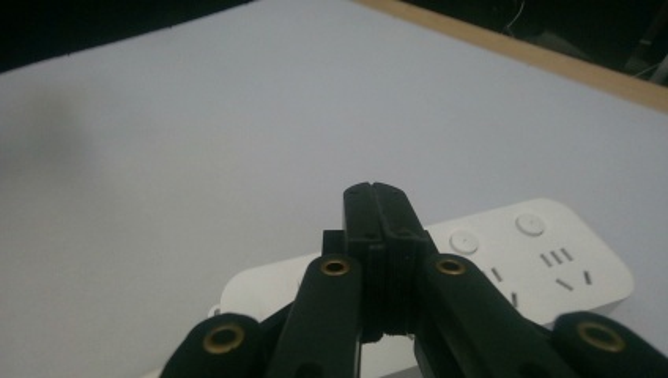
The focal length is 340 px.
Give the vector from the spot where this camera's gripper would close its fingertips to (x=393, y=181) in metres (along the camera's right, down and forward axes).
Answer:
(0.037, -0.012, 0.151)

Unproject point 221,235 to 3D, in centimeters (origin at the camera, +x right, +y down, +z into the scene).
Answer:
(-7.6, 3.2, 23.1)

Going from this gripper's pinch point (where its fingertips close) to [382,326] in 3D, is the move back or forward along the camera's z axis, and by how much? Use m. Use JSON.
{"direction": "back", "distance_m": 0.032}

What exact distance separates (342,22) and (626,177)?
1.239 feet

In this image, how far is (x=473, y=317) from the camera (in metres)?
0.06

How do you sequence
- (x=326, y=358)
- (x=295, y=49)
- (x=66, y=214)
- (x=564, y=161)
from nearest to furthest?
(x=326, y=358)
(x=66, y=214)
(x=564, y=161)
(x=295, y=49)

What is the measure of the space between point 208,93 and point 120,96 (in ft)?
0.30

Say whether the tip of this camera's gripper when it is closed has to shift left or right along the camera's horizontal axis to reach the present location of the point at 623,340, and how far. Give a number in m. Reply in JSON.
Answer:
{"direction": "right", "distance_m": 0.036}

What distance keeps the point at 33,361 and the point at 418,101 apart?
33.7 centimetres

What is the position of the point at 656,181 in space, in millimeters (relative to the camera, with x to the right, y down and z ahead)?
(246, -5, 259)

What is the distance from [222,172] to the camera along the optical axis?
27.3 cm

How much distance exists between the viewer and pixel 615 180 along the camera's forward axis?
26.2cm

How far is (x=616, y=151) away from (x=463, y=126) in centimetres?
12.4

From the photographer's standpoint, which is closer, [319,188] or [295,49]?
[319,188]

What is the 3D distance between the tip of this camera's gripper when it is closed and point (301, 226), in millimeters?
128

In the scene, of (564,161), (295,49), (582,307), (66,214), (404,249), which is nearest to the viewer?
(404,249)

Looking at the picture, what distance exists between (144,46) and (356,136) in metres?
0.33

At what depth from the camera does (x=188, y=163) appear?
281mm

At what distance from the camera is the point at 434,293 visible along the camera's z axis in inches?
2.58

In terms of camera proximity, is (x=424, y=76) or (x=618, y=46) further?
(x=618, y=46)

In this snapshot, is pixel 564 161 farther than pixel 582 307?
Yes

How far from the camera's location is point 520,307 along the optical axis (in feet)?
0.54

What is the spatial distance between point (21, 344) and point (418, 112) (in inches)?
12.78

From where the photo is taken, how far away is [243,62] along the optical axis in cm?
40.3

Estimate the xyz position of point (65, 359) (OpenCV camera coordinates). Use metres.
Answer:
(-0.141, 0.090, 0.179)

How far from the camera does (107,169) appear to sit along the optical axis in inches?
10.89

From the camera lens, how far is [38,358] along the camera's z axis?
17.9 centimetres
